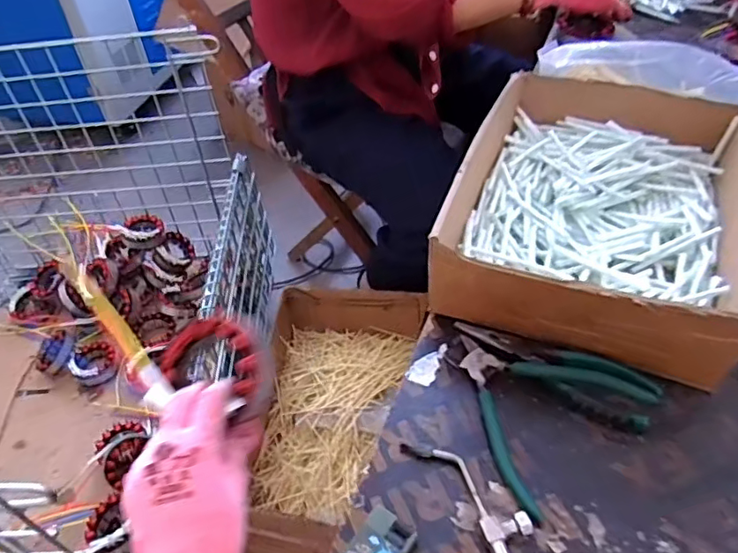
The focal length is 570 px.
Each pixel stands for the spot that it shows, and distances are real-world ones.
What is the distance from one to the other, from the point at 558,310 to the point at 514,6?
51.1 centimetres

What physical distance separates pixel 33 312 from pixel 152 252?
0.888 feet

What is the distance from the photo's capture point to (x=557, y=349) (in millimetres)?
480

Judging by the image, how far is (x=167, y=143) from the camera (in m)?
1.062

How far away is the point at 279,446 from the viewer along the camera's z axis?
82.9 centimetres

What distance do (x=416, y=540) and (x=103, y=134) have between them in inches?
37.51

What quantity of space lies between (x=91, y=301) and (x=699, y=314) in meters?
1.008

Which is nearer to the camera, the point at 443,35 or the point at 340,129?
the point at 443,35

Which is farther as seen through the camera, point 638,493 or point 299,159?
point 299,159

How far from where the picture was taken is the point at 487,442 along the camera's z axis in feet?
1.421

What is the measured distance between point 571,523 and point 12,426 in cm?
97.7

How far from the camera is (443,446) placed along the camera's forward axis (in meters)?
0.435

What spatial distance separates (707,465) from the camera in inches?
16.47

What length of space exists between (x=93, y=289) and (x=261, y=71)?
1.713 feet

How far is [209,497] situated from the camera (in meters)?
0.334

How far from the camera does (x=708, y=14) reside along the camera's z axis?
0.909 m

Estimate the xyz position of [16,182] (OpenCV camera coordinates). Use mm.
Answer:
(-710, -189, 1103)

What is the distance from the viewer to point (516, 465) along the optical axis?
421 mm

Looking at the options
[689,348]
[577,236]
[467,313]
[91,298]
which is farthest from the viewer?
[91,298]

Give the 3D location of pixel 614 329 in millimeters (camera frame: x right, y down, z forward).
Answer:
(190, 41, 453)

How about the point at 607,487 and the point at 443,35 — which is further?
the point at 443,35

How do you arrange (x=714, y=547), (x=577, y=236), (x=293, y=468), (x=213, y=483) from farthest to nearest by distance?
(x=293, y=468)
(x=577, y=236)
(x=714, y=547)
(x=213, y=483)

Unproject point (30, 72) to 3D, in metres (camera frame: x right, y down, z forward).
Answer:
(-0.575, -0.347, 0.932)
